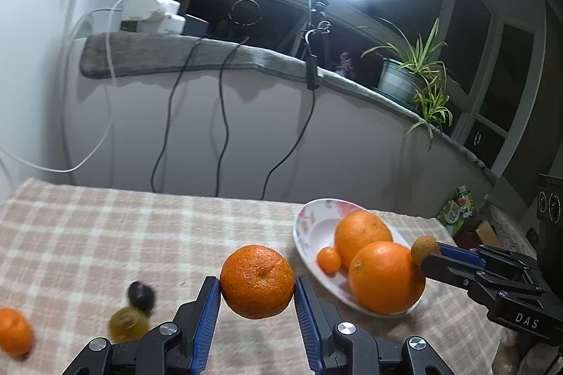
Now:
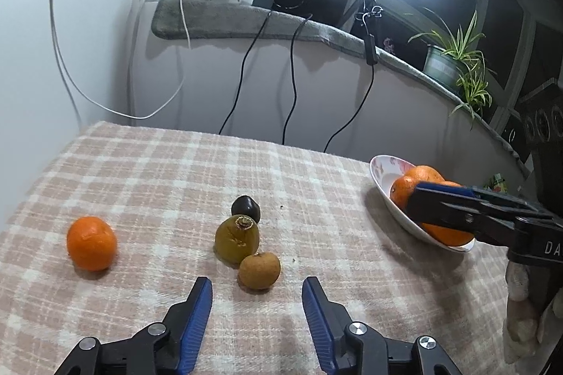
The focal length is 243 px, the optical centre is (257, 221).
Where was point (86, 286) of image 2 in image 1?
[15, 367]
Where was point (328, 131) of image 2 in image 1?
[269, 164]
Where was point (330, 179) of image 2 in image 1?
[250, 237]
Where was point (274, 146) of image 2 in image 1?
[191, 201]
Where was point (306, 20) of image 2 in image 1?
[239, 45]
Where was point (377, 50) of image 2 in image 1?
[320, 71]
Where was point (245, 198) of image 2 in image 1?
[137, 285]
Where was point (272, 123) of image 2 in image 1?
[206, 159]
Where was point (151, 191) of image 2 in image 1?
[61, 270]
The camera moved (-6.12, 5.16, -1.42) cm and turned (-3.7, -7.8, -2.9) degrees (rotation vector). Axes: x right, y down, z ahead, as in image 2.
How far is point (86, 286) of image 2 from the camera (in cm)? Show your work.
In image 1: (15, 367)
Lens distortion: too large to triangulate
Depth by eye: about 12.7 cm
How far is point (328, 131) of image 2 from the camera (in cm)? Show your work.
In image 1: (269, 164)
Lens distortion: too large to triangulate
Depth by eye: about 49.9 cm
